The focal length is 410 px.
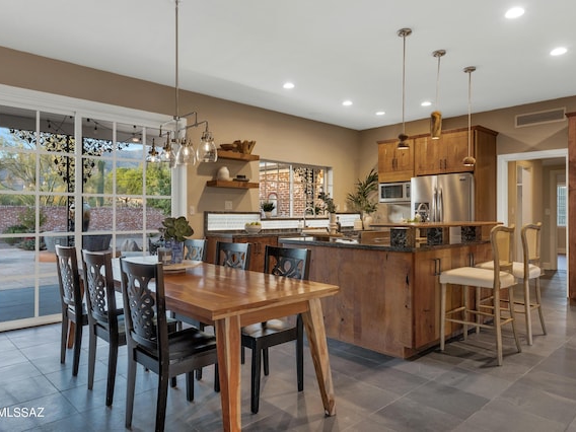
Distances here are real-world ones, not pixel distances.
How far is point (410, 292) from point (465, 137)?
145 inches

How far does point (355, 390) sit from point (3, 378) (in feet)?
7.79

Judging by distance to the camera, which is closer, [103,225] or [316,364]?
[316,364]

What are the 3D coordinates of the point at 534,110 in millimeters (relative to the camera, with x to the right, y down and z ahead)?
(3485, -1496, 5867)

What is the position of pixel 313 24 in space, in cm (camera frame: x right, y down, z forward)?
(21, -160, 344)

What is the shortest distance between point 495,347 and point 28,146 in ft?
15.6

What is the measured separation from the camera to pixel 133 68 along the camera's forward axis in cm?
445

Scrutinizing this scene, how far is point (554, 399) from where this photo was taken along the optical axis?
250cm

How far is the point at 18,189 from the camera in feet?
13.4

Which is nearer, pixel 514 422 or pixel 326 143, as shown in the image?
pixel 514 422

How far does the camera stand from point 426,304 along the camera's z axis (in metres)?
3.27

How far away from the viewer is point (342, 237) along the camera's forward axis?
3977mm

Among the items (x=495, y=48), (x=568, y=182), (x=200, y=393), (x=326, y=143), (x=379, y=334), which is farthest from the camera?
(x=326, y=143)

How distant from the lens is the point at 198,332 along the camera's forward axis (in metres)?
2.42

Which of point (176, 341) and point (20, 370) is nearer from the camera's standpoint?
point (176, 341)

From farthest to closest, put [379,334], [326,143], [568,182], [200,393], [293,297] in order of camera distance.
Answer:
[326,143]
[568,182]
[379,334]
[200,393]
[293,297]

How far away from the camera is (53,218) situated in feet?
14.0

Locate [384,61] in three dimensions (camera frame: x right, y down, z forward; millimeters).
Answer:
(1004, -1605, 4284)

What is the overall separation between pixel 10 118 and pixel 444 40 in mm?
4224

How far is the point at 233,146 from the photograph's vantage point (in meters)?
5.62

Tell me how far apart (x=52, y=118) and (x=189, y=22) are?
1951 mm

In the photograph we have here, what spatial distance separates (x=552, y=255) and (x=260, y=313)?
318 inches

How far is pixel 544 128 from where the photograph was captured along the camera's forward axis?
580 cm
